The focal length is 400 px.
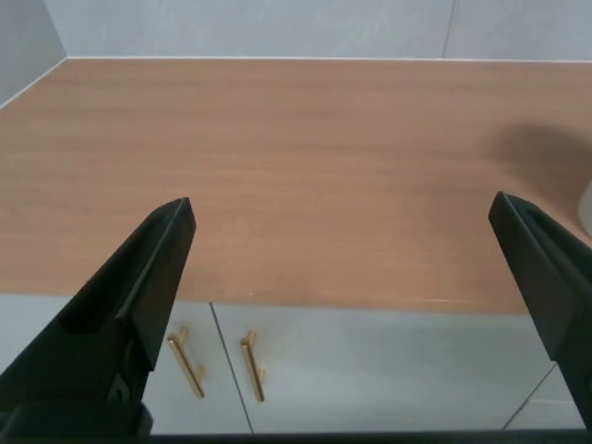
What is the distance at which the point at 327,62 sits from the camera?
0.720 m

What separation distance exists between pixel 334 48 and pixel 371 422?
616mm

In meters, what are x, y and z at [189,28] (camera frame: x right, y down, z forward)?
(-0.191, -0.344, 0.721)

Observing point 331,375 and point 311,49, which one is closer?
point 331,375

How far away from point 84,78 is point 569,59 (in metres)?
0.856

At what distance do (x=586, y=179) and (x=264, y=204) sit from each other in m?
0.364

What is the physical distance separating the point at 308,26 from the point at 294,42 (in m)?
0.039

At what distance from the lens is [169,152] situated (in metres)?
0.519

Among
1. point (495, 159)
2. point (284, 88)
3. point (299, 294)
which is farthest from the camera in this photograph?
point (284, 88)

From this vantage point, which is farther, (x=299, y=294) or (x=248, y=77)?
(x=248, y=77)

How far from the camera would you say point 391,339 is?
0.373 metres

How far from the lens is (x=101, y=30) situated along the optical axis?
74.0 centimetres

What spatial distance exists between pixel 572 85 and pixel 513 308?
50.1 centimetres

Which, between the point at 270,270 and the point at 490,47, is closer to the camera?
the point at 270,270

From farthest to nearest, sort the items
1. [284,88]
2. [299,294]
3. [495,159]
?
[284,88], [495,159], [299,294]

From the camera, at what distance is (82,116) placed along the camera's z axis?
60.3 centimetres

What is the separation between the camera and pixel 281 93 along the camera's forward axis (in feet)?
2.068

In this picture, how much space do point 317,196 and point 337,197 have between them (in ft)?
0.070

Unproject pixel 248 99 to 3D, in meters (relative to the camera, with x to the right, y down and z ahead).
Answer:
(-0.074, -0.189, 0.620)

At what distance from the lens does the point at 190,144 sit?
52.9 cm

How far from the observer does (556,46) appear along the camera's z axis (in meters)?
0.676

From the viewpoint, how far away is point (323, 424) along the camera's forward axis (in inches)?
22.55

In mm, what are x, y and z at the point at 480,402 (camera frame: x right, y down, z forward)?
(224, 220, 474)
